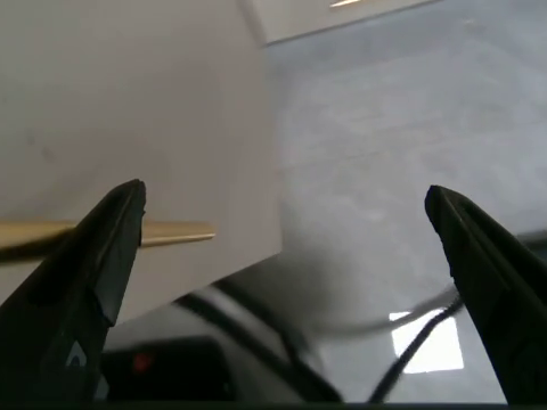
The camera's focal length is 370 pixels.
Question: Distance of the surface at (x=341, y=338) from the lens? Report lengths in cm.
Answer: about 79.6 centimeters

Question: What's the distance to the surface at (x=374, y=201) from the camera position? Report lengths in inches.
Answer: about 31.1 inches

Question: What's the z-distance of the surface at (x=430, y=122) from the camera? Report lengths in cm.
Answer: about 77.6 centimeters

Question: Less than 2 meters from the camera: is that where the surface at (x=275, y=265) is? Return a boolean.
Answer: true

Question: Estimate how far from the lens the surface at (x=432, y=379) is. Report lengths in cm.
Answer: about 75.6 centimeters

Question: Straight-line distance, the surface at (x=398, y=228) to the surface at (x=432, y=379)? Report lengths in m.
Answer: about 0.310 meters

